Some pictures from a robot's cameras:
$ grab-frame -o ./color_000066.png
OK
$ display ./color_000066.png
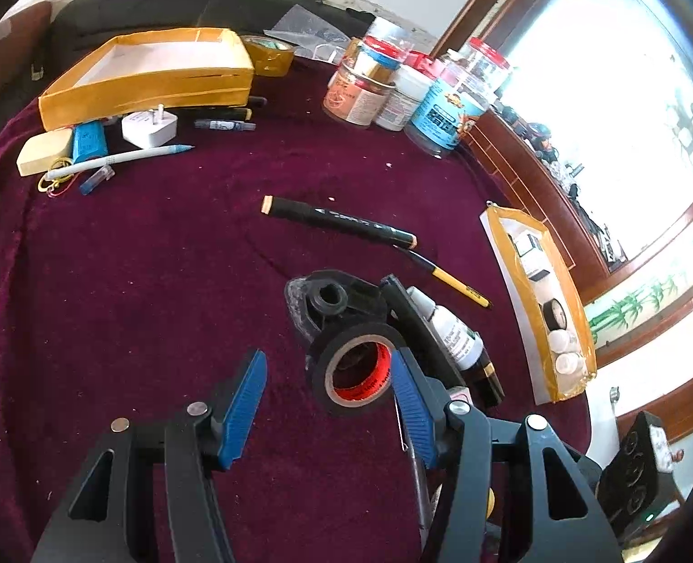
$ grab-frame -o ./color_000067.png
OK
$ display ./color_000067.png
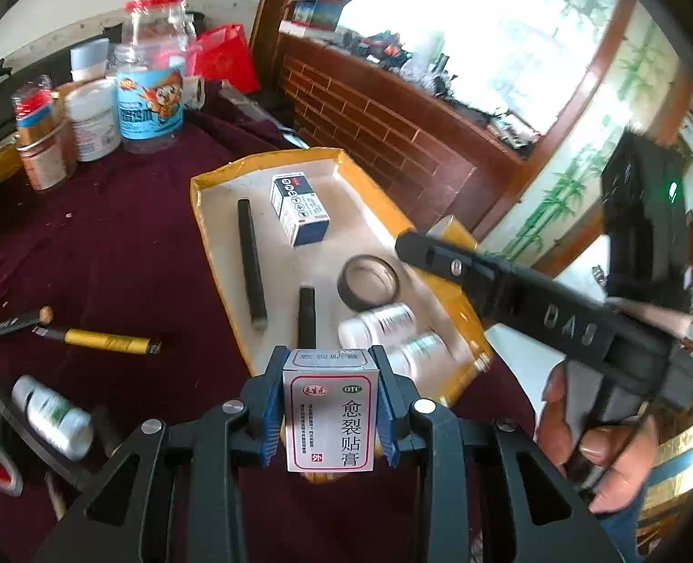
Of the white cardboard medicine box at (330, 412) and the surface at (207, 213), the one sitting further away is the surface at (207, 213).
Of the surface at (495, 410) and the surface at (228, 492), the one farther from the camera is the surface at (495, 410).
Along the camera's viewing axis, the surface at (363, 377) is 9.4 cm out.
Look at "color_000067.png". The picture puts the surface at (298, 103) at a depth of 99.3 cm.
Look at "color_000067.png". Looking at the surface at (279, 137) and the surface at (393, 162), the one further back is the surface at (393, 162).
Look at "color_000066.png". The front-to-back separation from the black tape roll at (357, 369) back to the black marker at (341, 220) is 5.4 cm.
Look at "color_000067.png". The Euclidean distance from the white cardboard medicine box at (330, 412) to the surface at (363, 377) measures 1.7 cm.
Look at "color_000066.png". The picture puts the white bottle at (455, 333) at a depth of 20.0 cm.
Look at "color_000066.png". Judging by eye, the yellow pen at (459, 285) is 27.3 cm from the camera.
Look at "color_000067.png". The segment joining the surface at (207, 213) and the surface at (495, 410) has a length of 36.9 cm.
